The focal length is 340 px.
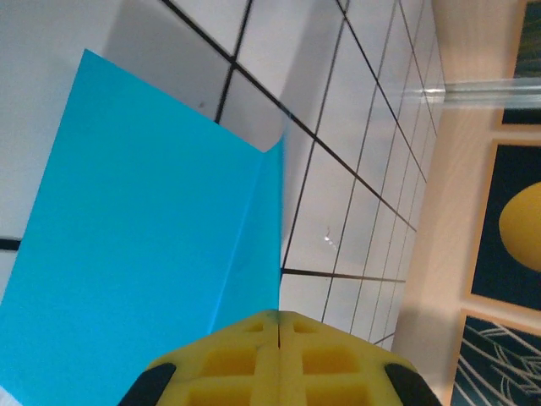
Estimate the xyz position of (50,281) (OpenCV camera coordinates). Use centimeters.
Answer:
(-7.3, 2.5, 11.1)

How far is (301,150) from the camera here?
0.233 metres

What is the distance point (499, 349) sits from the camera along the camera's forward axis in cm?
60.6

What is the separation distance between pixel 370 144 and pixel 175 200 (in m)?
0.260

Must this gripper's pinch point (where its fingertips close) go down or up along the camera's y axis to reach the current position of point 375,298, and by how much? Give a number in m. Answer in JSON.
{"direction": "down", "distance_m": 0.099}

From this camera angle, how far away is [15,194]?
0.323ft

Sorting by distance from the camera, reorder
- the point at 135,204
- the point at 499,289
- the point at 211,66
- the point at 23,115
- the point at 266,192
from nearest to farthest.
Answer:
the point at 23,115 → the point at 135,204 → the point at 211,66 → the point at 266,192 → the point at 499,289

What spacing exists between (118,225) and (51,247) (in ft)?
0.077

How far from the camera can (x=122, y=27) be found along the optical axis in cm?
11.7

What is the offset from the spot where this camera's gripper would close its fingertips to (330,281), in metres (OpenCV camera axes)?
(0.058, 0.039, 0.227)

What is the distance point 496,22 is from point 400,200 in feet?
1.057

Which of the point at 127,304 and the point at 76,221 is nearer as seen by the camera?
the point at 76,221

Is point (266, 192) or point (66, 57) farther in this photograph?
point (266, 192)

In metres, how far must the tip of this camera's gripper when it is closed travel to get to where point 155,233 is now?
0.071

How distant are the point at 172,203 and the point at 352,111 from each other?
0.210 meters

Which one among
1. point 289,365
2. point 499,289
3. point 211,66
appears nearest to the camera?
point 289,365

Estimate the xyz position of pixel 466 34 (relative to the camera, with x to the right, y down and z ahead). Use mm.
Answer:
(331, -286, 555)

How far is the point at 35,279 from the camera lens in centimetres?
10.7

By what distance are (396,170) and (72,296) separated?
42.1cm

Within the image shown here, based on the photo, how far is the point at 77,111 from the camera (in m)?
0.108

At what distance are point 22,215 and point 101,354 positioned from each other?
0.209 ft

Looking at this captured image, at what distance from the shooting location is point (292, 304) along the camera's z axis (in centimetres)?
26.0

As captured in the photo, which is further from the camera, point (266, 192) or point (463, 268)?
point (463, 268)

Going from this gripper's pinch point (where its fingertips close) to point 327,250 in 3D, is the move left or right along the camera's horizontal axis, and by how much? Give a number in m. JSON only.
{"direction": "right", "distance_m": 0.051}

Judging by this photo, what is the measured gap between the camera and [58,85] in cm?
10.3

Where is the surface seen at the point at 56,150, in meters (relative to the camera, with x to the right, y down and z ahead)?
(-0.068, -0.017, 0.105)

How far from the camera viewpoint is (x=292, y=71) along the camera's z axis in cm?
21.0
